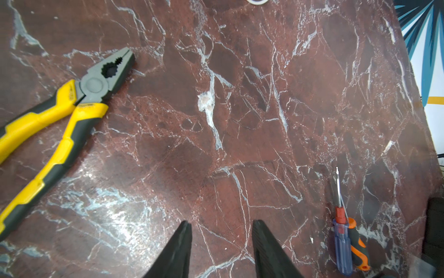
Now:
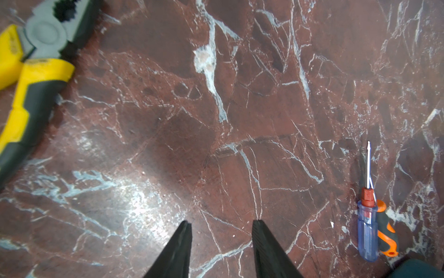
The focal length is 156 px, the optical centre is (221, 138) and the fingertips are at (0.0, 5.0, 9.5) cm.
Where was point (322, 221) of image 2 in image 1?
[303, 236]
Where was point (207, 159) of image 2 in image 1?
[205, 179]
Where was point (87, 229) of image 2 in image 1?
[101, 239]
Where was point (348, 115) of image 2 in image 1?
[320, 145]
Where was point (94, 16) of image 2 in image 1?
[127, 72]
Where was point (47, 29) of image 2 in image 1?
[95, 82]
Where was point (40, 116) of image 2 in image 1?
[80, 144]
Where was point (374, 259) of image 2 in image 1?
[350, 273]
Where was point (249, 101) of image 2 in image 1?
[240, 133]
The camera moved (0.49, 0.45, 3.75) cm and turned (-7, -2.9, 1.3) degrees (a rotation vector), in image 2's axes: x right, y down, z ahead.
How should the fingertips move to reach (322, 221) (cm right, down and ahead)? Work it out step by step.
In image 1: (303, 236)
Lens distortion: small
With the camera's turn undone = (303, 236) rotated by (7, 2.9, -1.3) degrees = (309, 212)
Disparity in x = 309 - 322 = -13 px
Pixels from centre = 309 - 221 = 88 px
Depth = (focal length * move right - pixels from centre * move ahead) / disparity = (156 * 0.49 - 88 * 3.75) / (-13) = (76.44 - 330) / (-13) = -253.56 / (-13) = 19.5 cm
Right of the camera ≈ 12.7 cm
Down from the camera ≈ 9.7 cm
From the fingertips = (right, down, depth) - fingertips = (12.7, 9.7, 19.5) - (0.0, 5.0, 9.5) = (12.7, 4.7, 10.0) cm
Between the fingers? no
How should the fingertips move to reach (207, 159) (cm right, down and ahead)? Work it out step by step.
In image 1: (205, 179)
Lens distortion: small
With the camera's turn undone = (205, 179) rotated by (7, 2.9, -1.3) degrees = (214, 159)
Disparity in x = 214 - 207 = 7 px, too small to triangulate
Depth ≈ 15.1 cm
Right of the camera = (x - centre x) * depth / focal length = (207 - 221) * 15.1 / 156 = -1.4 cm
Down from the camera = (y - centre y) * depth / focal length = (159 - 138) * 15.1 / 156 = 2.0 cm
From the fingertips = (right, down, depth) - fingertips = (-1.4, 2.0, 15.1) - (0.0, 5.0, 9.5) = (-1.4, -3.0, 5.6) cm
Between the fingers? no
